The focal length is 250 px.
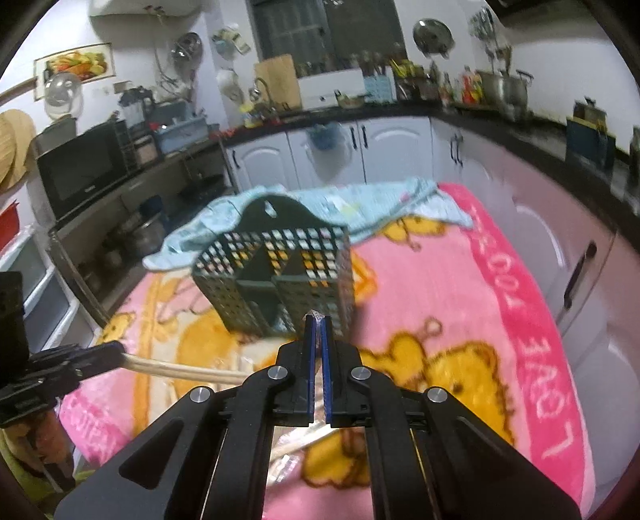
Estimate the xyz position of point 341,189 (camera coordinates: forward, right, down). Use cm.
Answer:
(65.1, 5.8, -19.1)

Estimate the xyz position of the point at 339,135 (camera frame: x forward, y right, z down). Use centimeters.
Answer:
(124.2, 11.0, -69.1)

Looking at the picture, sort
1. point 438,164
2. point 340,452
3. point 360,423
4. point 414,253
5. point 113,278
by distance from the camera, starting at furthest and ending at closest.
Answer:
point 438,164, point 113,278, point 414,253, point 340,452, point 360,423

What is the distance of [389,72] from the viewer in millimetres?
1353

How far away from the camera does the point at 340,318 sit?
0.815 ft

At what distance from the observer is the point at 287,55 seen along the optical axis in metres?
1.38

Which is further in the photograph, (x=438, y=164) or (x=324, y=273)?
(x=438, y=164)

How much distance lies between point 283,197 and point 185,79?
6.139 feet

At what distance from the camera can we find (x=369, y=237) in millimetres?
446

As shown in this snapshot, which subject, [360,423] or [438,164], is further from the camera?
[438,164]

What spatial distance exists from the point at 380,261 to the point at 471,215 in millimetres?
247

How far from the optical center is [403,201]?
1.629ft

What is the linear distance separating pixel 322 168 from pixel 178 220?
2.888ft

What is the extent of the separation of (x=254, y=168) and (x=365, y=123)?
730 mm

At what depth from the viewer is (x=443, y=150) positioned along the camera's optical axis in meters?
1.00

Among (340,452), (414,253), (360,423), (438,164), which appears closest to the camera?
(360,423)

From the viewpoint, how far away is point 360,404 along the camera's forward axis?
0.224ft

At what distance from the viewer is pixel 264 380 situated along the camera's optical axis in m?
0.07

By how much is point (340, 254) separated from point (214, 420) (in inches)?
7.11

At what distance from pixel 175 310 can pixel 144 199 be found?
121.6 centimetres

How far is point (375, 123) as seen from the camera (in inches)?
46.03

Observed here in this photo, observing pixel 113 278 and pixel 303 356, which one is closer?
pixel 303 356

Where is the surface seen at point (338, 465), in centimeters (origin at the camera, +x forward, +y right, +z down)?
(16.4, 1.7, 18.5)
